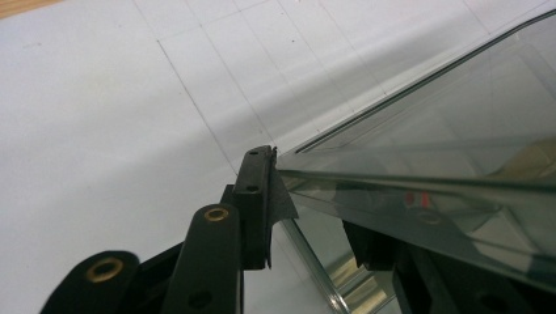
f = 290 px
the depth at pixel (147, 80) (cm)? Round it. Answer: 20 cm
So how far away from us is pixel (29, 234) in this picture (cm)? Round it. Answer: 13 cm
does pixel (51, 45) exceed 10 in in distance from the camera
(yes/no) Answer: no
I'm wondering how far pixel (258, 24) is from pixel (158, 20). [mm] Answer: 87 mm
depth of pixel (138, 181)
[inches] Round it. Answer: 7 in
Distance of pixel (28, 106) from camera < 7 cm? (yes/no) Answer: no
